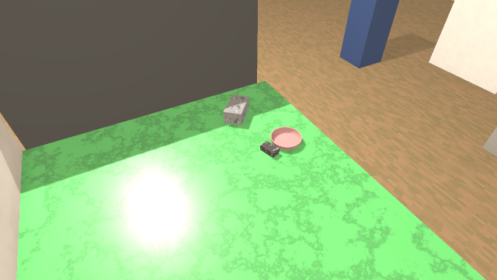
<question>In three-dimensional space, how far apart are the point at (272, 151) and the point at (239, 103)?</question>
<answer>0.26 m</answer>
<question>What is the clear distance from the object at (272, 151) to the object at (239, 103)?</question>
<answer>0.14 m</answer>
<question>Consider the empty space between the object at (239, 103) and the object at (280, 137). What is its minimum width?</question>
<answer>0.13 m</answer>
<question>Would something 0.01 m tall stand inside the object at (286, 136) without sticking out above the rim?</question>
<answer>yes</answer>
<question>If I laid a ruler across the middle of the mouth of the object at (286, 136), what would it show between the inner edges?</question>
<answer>0.10 m</answer>
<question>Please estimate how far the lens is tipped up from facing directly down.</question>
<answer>48 degrees</answer>
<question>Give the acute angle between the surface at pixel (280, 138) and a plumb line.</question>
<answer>89 degrees</answer>
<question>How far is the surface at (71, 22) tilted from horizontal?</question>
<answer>90 degrees</answer>
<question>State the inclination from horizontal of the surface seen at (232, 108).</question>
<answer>1 degree</answer>
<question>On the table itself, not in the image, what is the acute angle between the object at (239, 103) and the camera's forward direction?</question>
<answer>14 degrees</answer>
